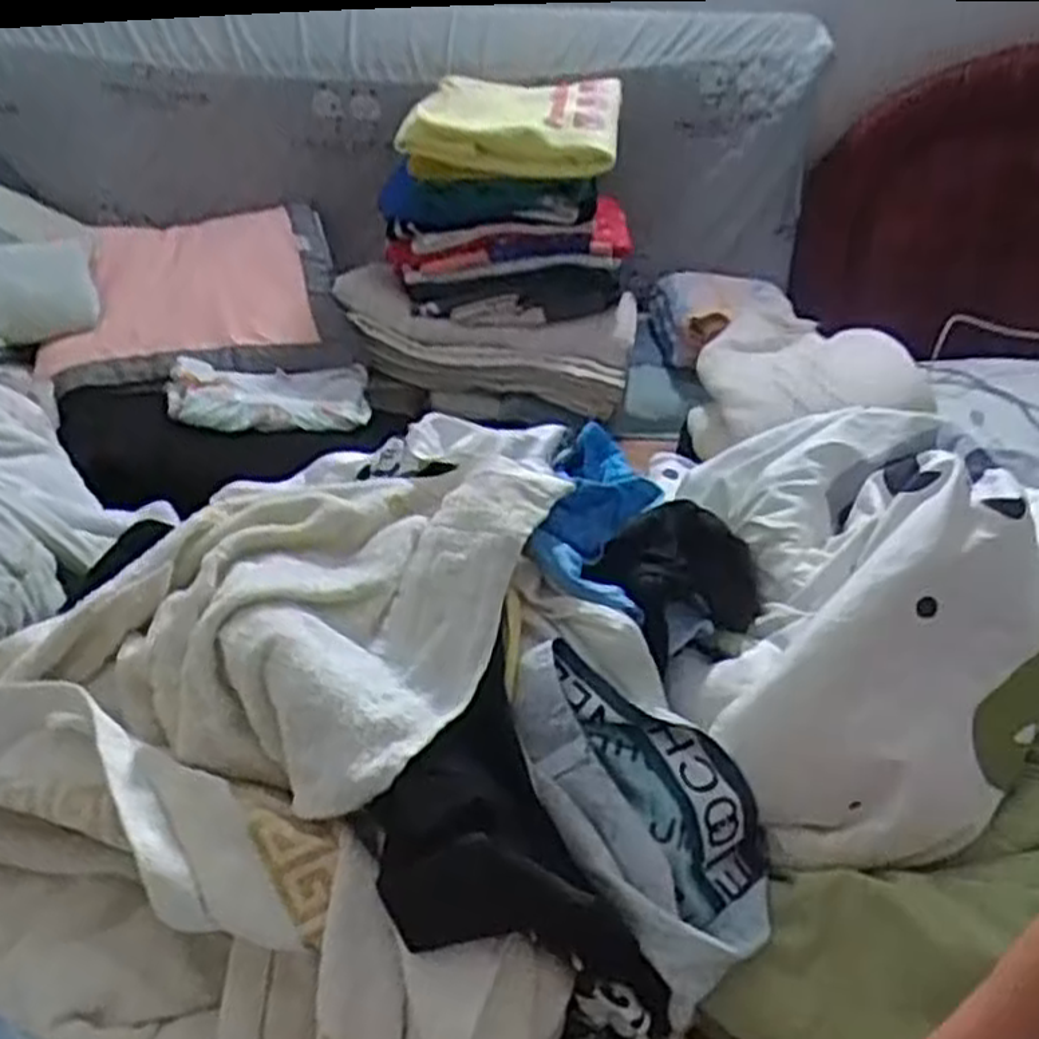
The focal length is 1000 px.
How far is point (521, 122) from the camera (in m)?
1.237
